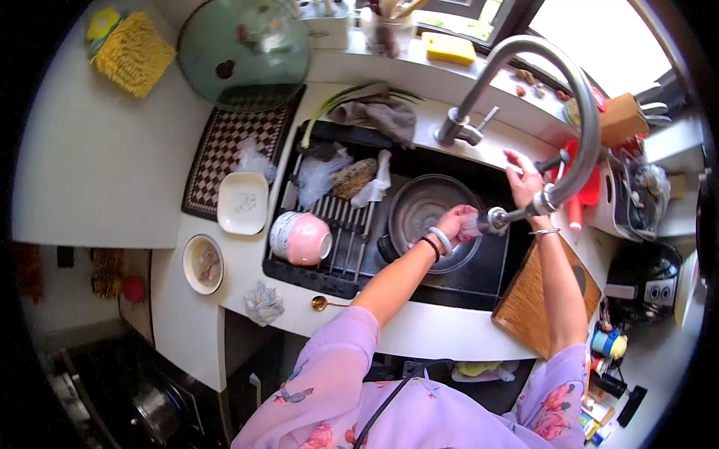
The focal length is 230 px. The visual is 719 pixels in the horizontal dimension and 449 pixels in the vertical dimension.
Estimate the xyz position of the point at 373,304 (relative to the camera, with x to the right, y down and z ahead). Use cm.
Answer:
(1.2, 11.3, 32.2)

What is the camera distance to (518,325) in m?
0.43

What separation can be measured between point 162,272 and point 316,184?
592mm

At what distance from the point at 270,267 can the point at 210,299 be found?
0.22 m

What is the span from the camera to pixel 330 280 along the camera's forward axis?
479 mm

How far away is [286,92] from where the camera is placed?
532mm

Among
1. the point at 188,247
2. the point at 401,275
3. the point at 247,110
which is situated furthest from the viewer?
the point at 247,110

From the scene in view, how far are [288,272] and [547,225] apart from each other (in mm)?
637

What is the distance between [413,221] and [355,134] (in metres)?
0.32

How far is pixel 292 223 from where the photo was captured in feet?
1.57

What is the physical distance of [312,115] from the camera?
503 millimetres

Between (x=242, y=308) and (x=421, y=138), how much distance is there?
586 mm

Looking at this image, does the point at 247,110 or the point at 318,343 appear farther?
the point at 247,110

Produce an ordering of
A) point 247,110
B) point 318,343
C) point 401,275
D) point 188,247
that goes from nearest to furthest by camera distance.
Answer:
point 318,343 → point 401,275 → point 188,247 → point 247,110

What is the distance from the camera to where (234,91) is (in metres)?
0.54

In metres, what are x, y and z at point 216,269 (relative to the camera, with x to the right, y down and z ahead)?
(-0.356, 0.103, 0.462)

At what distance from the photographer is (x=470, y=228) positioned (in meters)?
0.47

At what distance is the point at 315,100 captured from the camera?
0.51 meters

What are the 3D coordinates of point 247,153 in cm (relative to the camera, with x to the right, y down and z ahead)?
(-27.8, -17.6, 47.7)

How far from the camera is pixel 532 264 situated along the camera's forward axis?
44.6 centimetres

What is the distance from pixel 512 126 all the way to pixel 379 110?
1.168ft

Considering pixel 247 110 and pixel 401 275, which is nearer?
pixel 401 275
